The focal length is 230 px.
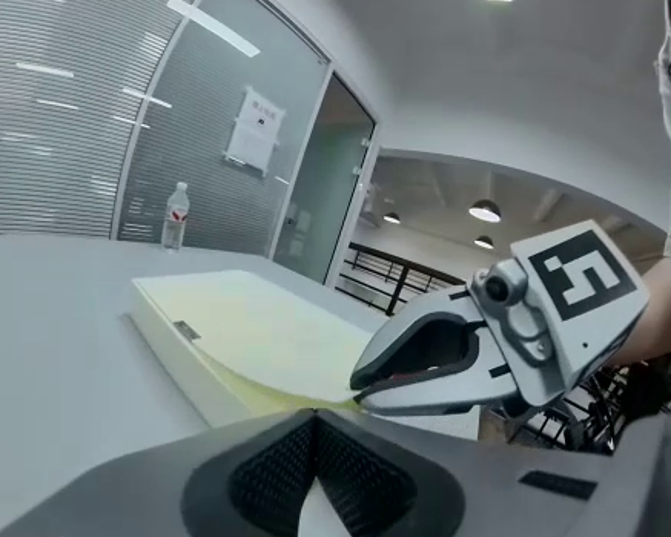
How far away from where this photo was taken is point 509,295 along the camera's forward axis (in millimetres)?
129

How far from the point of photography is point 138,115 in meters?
0.816

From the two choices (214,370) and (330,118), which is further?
(330,118)

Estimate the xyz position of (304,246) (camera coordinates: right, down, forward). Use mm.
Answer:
(-331, -246, 2509)

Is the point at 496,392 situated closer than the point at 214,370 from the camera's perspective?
Yes

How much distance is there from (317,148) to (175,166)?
4.714 feet

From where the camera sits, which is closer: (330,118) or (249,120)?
(249,120)

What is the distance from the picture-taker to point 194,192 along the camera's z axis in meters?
1.206

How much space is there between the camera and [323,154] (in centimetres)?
227.4

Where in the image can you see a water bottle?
(174, 217)

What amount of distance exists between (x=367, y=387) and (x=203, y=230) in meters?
1.486

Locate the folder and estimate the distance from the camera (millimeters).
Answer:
[260, 326], 257 millimeters

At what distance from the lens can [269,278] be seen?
29.57 inches

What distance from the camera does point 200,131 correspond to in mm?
1111

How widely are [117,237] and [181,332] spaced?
1.229 m

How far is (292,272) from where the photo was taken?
0.961 m

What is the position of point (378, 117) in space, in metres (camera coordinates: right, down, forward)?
(0.494, -1.693, 2.399)

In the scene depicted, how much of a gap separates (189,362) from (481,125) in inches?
113.67

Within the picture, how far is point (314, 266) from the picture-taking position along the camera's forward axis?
2673 mm
